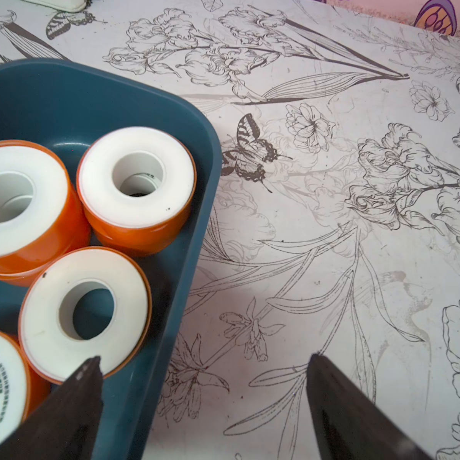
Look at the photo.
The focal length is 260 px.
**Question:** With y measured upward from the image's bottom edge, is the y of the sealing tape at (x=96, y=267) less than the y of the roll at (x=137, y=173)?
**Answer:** Yes

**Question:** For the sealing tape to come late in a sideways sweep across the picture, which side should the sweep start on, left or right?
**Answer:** Right

